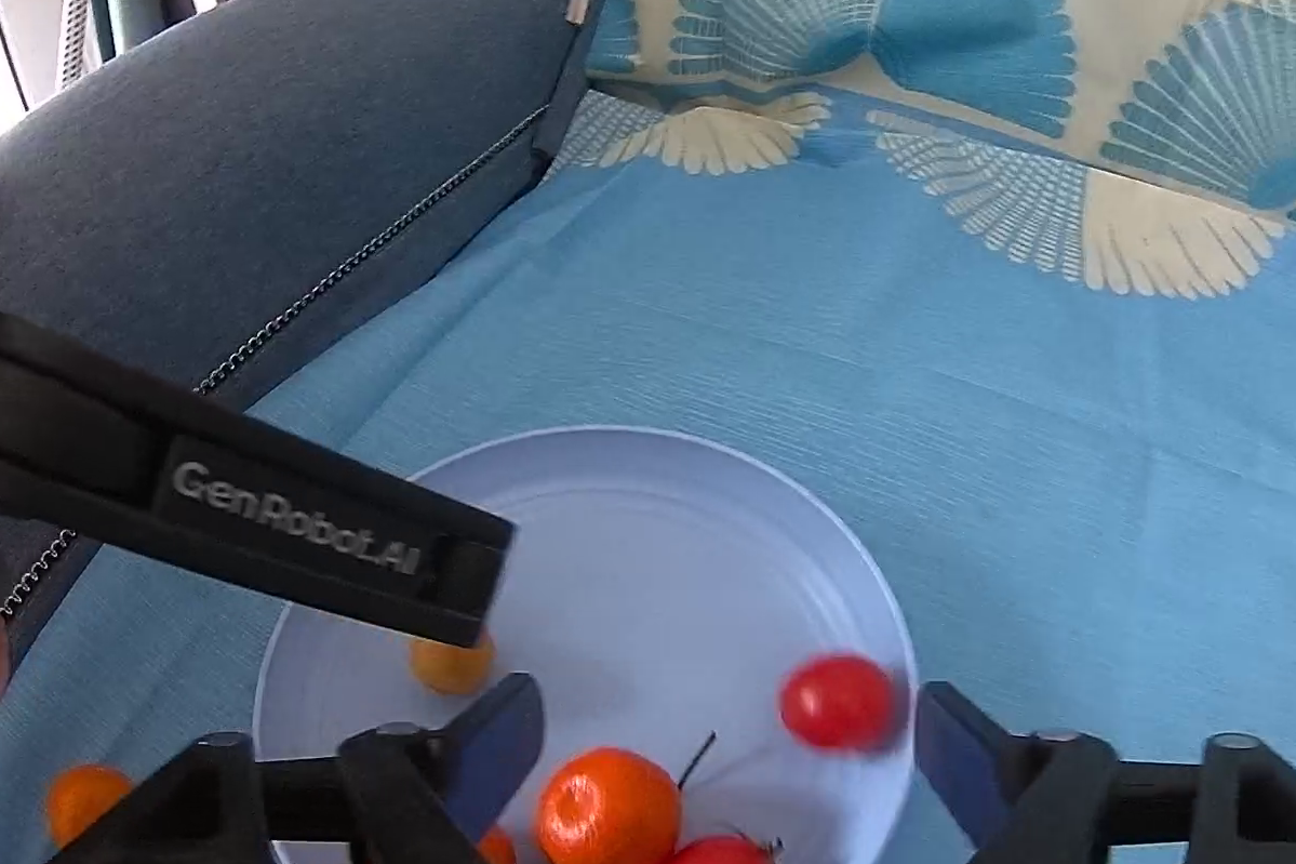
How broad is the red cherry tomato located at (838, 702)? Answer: around 3.1 cm
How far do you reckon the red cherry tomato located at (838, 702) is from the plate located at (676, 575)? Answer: around 7.5 cm
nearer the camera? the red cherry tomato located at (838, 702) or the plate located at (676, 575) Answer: the red cherry tomato
